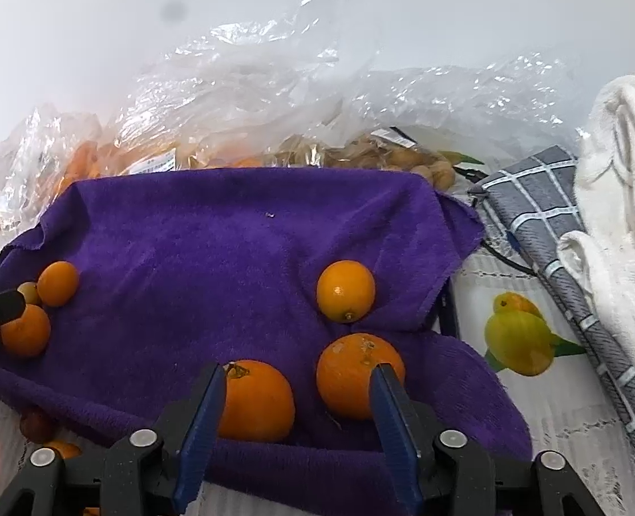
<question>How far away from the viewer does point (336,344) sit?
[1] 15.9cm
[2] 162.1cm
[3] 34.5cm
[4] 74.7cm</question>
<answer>1</answer>
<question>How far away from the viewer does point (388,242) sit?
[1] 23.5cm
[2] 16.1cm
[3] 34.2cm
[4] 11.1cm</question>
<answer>1</answer>
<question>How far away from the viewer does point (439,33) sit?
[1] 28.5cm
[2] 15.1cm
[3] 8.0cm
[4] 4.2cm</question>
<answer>1</answer>
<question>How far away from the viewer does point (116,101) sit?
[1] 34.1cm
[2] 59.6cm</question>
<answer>1</answer>
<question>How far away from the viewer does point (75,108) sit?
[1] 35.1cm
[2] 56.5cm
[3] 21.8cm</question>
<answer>1</answer>
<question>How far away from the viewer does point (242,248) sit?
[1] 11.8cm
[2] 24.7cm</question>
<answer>2</answer>
